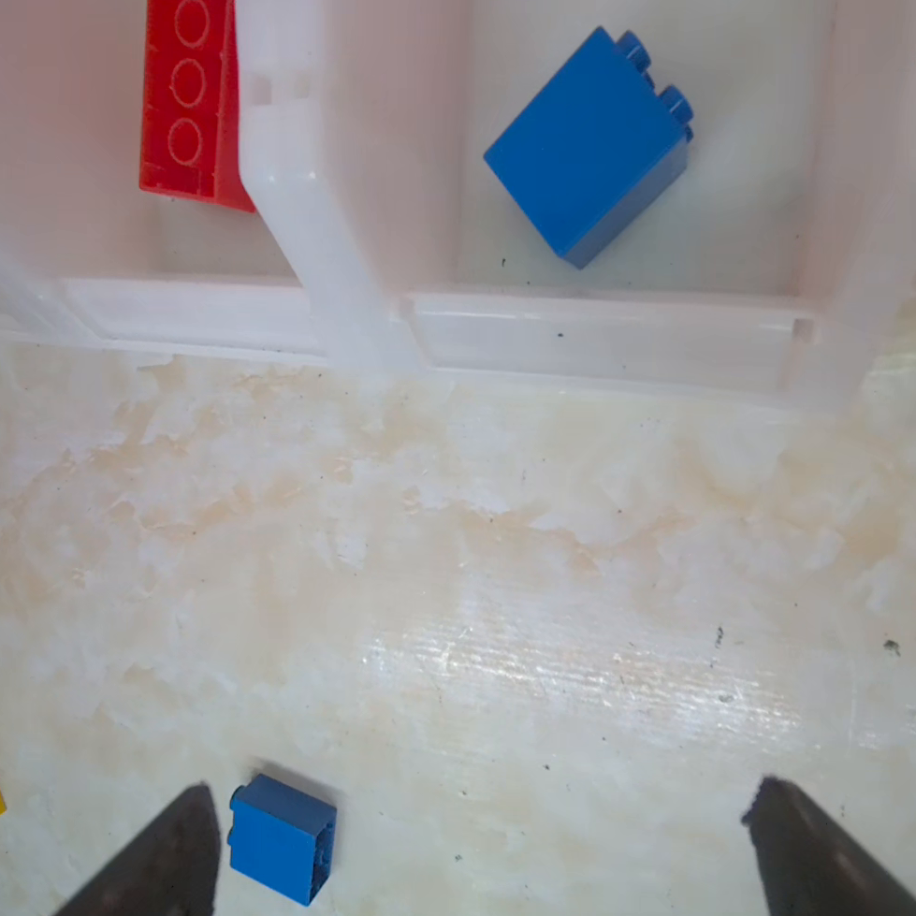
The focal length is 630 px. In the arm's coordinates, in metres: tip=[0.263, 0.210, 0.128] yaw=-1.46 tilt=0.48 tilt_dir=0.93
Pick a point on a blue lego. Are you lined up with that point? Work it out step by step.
Blue lego: at (591, 152)
Where the gripper would land: (605, 576)
Error right in the image: about -0.001 m
Error up in the image: about 0.111 m
Image right, in the arm's axes = (cos(yaw), sin(yaw)) = (cos(-1.46), sin(-1.46)) = (0.111, -0.994)
Image up, in the arm's axes = (-sin(yaw), cos(yaw)) = (0.994, 0.111)
Move = error right * image right + error up * image up = -0.001 * (0.111, -0.994) + 0.111 * (0.994, 0.111) = (0.110, 0.013) m
Target = tip + move = (0.263, 0.210) + (0.110, 0.013) = (0.373, 0.223) m
Distance to move = sqrt(0.110^2 + 0.013^2) = 0.111 m
Lined up (within 0.02 m)? 0.111 >= 0.02, so no
